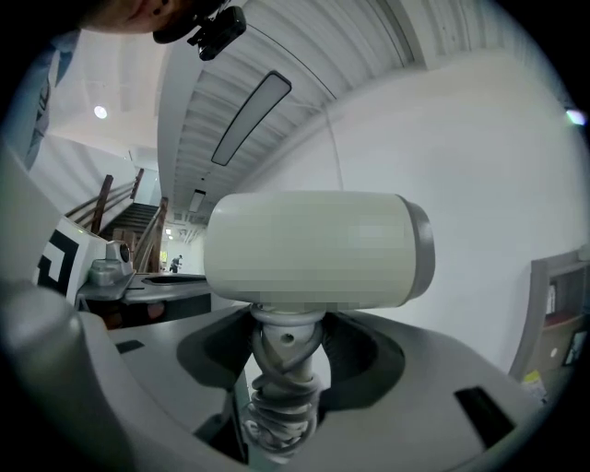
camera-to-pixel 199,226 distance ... 170 inches
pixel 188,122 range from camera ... 43 inches
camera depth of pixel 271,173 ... 63 inches
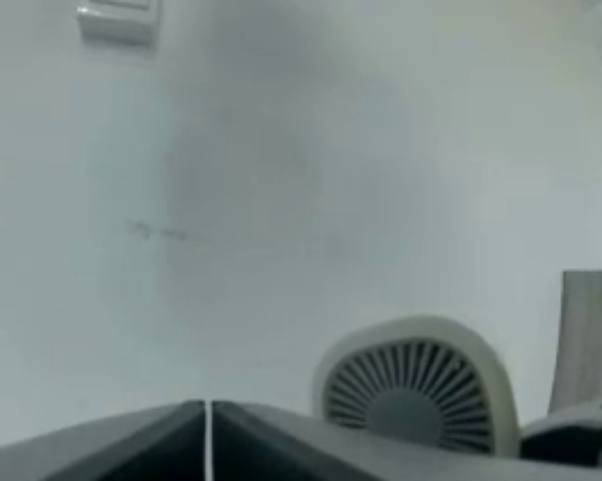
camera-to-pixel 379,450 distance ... 3 inches
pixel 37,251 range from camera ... 11 inches
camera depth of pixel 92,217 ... 12 inches
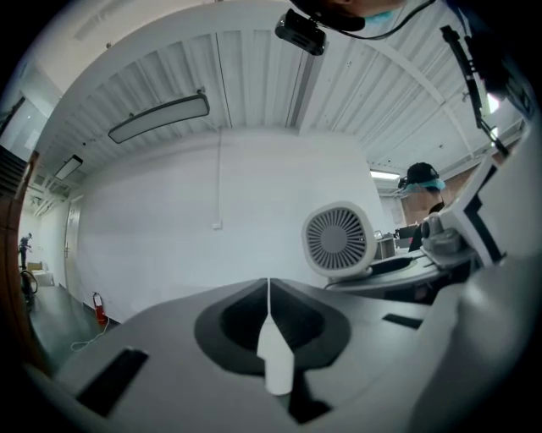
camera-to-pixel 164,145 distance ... 52 inches
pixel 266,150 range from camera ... 56 inches
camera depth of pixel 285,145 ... 57 inches
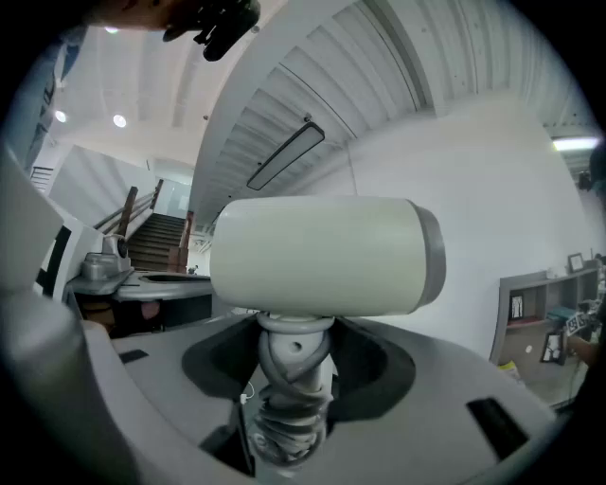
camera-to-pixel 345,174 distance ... 58 inches
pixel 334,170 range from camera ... 62 inches
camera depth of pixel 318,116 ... 46 inches
